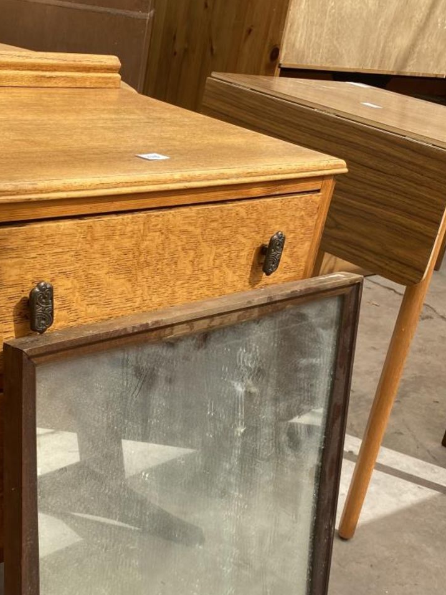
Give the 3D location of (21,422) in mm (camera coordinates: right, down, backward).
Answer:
(-235, 145, -1048)

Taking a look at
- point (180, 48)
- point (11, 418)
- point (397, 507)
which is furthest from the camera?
point (180, 48)

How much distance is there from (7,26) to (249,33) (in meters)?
0.72

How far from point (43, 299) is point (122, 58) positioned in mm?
1548

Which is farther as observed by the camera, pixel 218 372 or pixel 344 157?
pixel 344 157

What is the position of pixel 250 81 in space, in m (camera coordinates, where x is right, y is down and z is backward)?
(0.06, -0.50, -2.21)

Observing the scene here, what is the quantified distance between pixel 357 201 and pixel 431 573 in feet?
2.81

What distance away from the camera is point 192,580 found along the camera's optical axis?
1402mm

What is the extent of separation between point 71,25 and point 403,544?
1.61m

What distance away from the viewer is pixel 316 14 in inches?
104

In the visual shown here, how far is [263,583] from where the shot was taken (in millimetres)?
1521

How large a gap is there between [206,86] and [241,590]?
119cm

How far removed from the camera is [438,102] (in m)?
3.62

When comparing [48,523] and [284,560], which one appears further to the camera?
[284,560]

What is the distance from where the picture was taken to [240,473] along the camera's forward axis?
4.80 ft

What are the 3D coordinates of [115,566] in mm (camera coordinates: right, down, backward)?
(-153, 384, -1274)

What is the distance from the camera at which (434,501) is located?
7.86 feet

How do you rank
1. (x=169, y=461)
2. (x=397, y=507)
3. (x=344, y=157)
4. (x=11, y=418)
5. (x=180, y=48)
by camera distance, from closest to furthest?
(x=11, y=418)
(x=169, y=461)
(x=344, y=157)
(x=397, y=507)
(x=180, y=48)

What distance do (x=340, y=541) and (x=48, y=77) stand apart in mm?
1233

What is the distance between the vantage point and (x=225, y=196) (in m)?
1.31

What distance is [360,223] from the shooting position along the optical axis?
1.92 meters

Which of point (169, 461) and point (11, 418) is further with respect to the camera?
point (169, 461)

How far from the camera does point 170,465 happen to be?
4.40 ft
